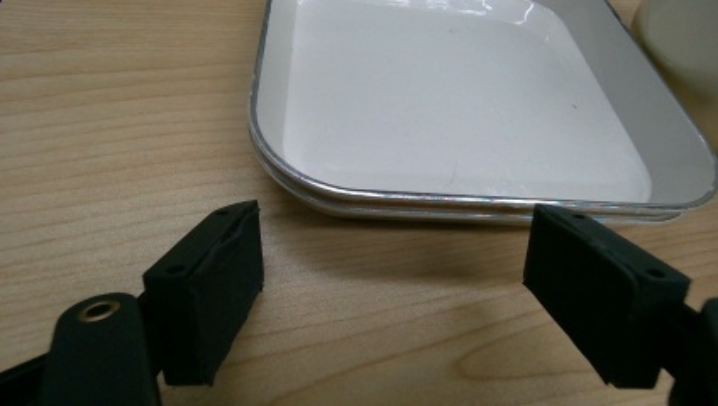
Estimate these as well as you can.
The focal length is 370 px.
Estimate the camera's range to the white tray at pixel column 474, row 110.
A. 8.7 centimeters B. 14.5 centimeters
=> B
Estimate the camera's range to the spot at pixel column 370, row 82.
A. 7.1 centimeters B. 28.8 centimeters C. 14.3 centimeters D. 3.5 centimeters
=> C
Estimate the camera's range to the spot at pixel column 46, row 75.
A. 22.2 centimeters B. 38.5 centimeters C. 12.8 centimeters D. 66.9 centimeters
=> C
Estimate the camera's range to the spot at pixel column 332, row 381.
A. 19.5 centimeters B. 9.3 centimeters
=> B
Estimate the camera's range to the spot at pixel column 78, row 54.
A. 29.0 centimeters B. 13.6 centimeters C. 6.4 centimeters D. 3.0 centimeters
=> B
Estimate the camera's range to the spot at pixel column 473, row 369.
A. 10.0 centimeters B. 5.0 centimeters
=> A
